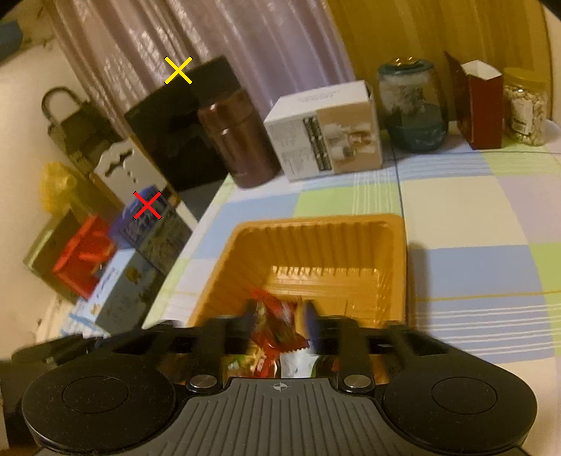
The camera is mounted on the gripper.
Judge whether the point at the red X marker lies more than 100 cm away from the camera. no
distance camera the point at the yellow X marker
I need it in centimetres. 121.5
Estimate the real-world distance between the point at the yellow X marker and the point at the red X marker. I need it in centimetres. 99.5
